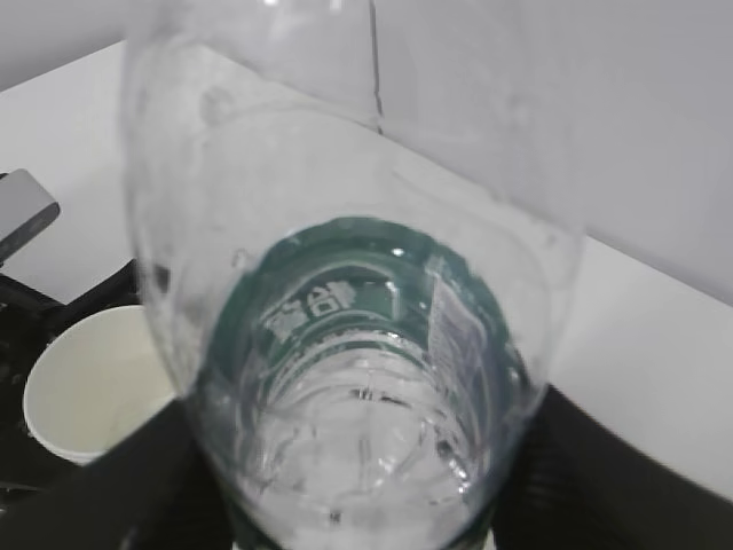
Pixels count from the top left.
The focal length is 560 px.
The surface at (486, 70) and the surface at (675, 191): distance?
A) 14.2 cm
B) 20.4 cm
A
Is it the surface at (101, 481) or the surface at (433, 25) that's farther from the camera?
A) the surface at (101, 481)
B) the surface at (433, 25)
B
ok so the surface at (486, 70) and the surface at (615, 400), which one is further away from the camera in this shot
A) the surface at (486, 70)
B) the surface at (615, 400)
A
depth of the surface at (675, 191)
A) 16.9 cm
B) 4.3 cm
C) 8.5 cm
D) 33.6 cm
D
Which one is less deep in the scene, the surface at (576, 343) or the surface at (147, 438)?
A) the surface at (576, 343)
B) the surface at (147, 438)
B
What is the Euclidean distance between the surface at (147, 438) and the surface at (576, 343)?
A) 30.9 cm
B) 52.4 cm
A
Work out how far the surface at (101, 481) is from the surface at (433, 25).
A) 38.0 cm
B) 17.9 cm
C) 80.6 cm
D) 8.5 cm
A
